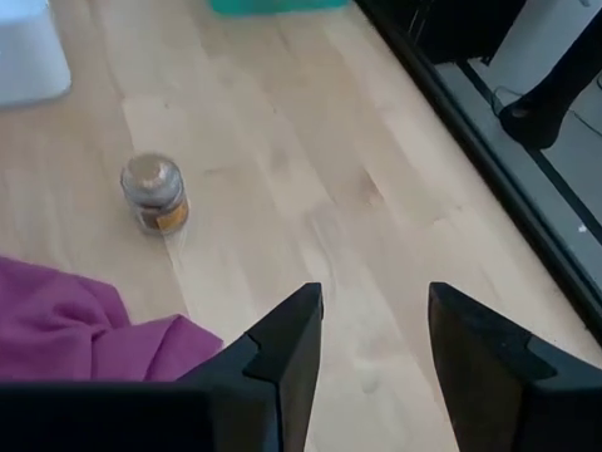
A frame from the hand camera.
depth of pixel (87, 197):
0.336 meters
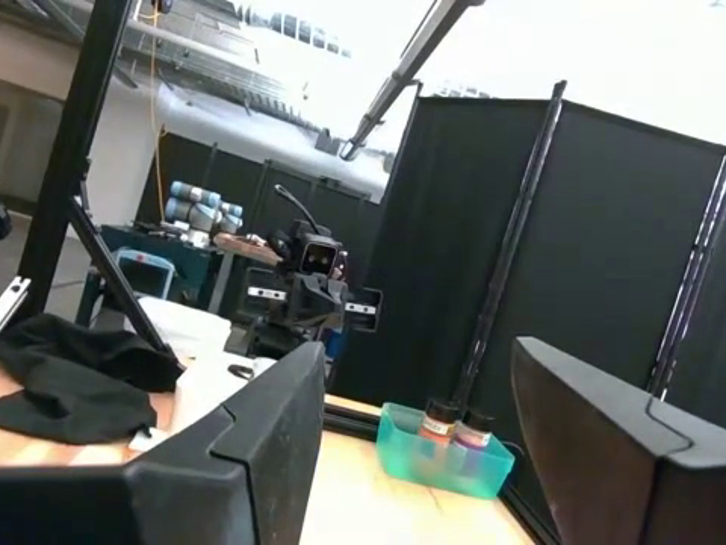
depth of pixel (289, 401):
0.074 meters
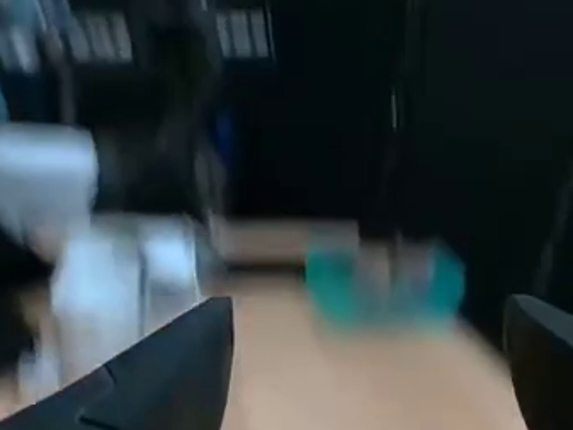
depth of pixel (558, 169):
1.426 meters
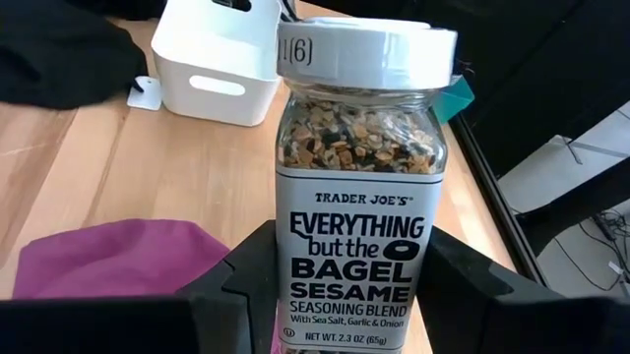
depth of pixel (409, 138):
0.073 meters
